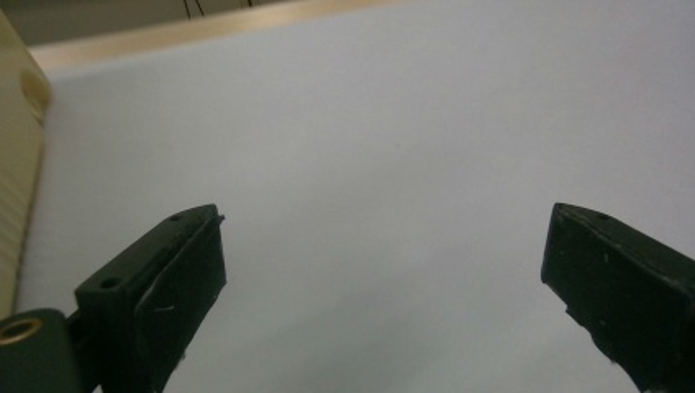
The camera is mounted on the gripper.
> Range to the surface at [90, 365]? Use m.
It's 0.057 meters away.
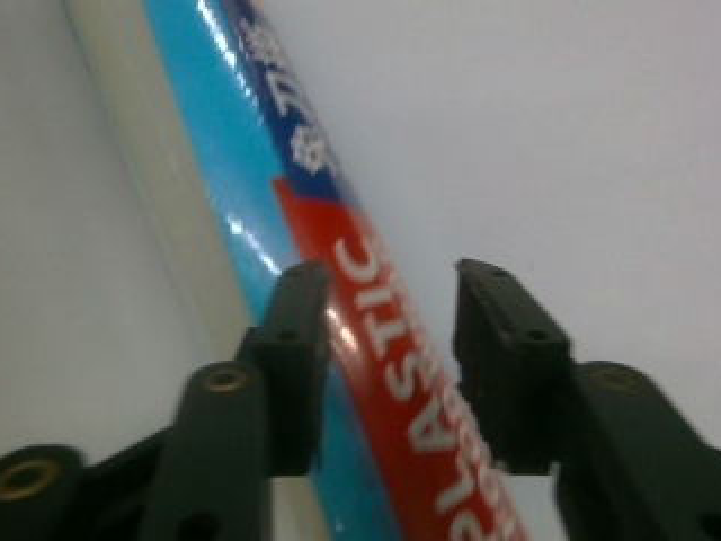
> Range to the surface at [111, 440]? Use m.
It's 0.153 meters away.
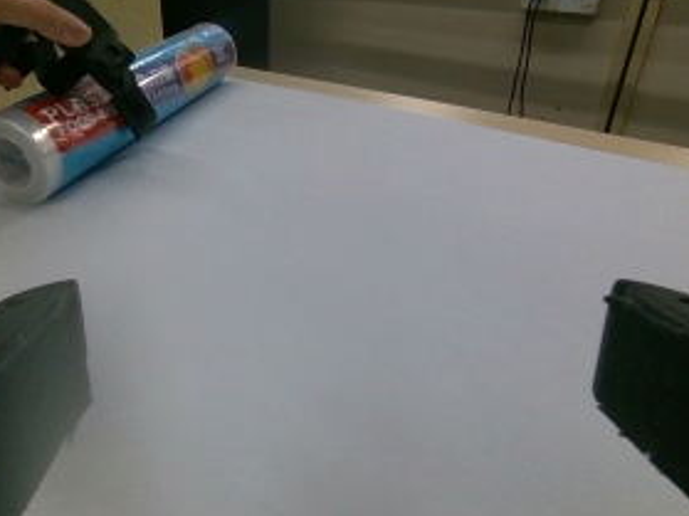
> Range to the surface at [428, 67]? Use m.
It's 1.621 meters away.
